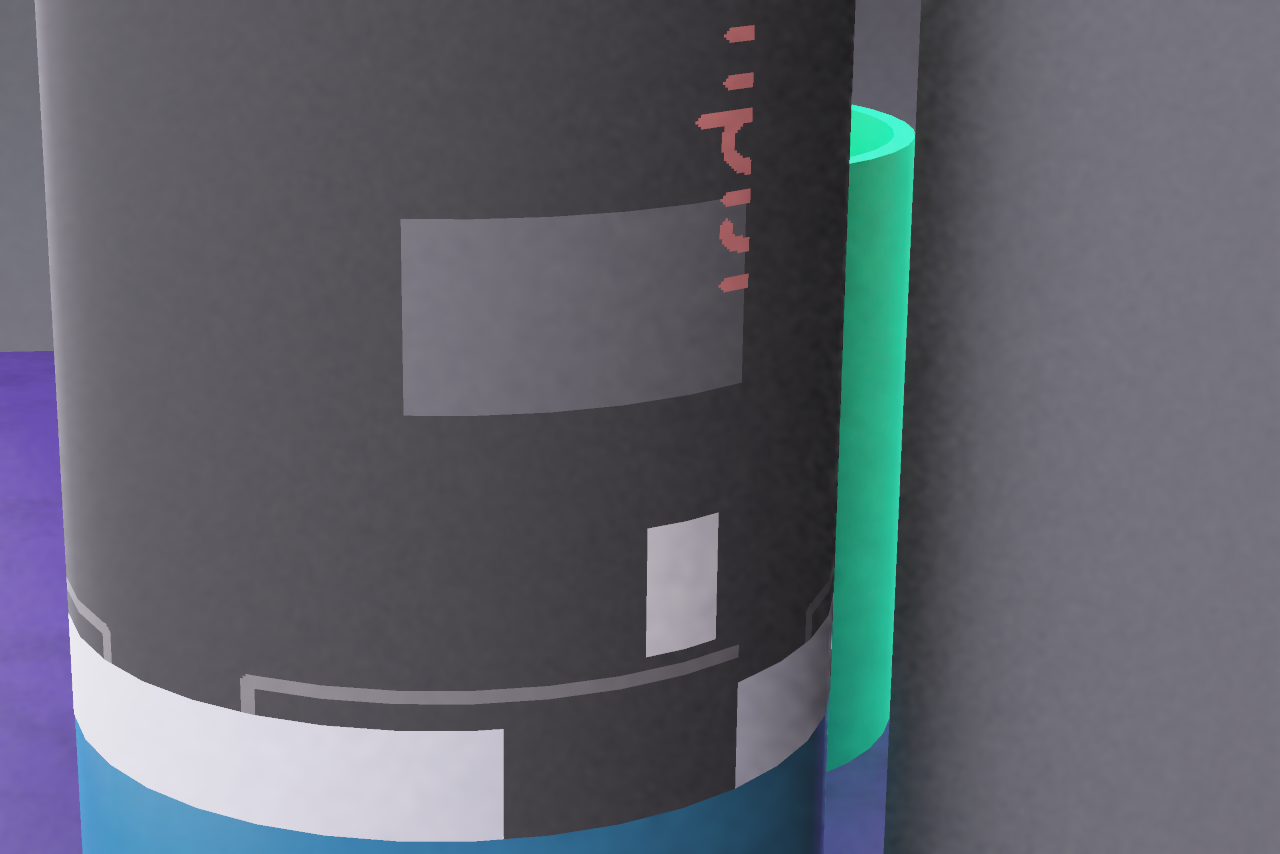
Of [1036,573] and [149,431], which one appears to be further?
[149,431]

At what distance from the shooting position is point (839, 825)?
1.173ft

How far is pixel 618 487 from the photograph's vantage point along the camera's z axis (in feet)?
0.83

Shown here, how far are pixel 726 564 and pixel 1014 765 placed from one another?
3.9cm

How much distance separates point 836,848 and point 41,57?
155 millimetres

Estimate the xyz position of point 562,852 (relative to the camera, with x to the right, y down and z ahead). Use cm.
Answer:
(-0.8, 4.4, 26.4)

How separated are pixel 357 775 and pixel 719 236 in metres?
0.07

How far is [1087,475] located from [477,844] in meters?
0.08

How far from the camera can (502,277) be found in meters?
0.24

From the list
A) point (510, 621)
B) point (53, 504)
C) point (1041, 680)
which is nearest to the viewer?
point (1041, 680)

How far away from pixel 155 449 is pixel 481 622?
3.8cm

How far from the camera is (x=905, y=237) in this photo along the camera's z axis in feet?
1.20

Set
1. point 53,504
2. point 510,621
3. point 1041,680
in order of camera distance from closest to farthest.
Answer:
1. point 1041,680
2. point 510,621
3. point 53,504

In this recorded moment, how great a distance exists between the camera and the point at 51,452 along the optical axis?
20.36 inches

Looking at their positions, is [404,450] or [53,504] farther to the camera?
[53,504]

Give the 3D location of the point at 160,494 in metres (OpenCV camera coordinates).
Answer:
(-0.049, 0.007, 0.260)

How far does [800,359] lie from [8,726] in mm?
170

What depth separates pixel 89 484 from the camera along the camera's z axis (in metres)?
0.27

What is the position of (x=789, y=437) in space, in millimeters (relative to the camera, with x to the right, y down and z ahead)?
(16, 1, 269)

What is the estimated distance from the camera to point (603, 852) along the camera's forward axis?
266 mm

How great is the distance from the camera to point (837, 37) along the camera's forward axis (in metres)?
0.27

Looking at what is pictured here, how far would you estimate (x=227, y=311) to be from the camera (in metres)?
0.25

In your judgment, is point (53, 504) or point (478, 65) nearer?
point (478, 65)
